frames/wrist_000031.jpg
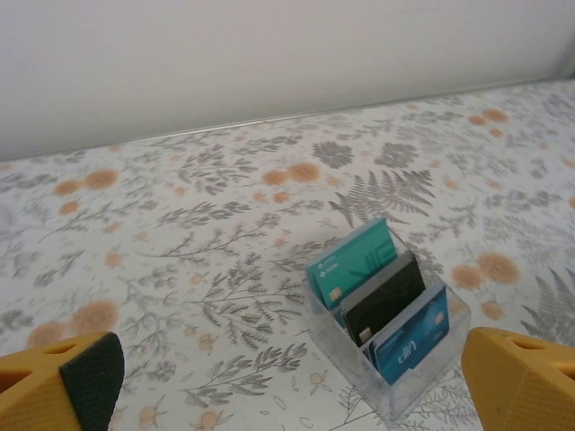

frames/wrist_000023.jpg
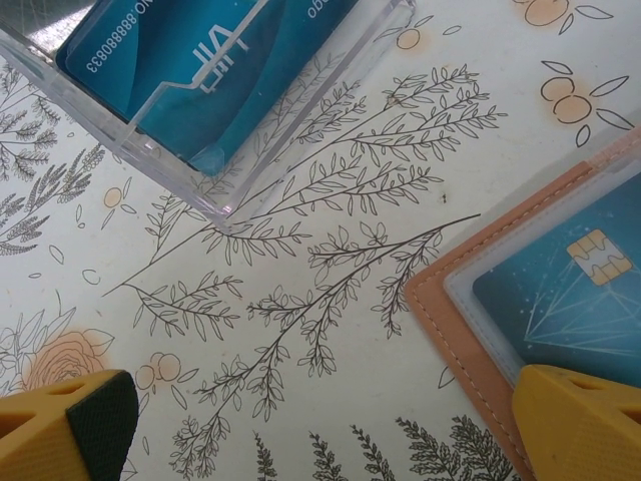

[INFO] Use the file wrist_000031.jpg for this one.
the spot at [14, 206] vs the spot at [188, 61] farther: The spot at [188, 61].
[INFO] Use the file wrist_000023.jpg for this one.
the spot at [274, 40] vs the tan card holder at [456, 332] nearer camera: The tan card holder at [456, 332].
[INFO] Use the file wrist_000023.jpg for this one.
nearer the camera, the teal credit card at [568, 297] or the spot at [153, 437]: The teal credit card at [568, 297].
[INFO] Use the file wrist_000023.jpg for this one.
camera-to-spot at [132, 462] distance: 5.1 inches.
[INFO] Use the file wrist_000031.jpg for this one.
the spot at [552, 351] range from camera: 2.9 inches.
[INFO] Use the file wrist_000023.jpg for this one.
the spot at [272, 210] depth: 5.4 inches.
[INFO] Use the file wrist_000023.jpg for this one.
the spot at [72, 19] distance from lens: 4.4 inches.
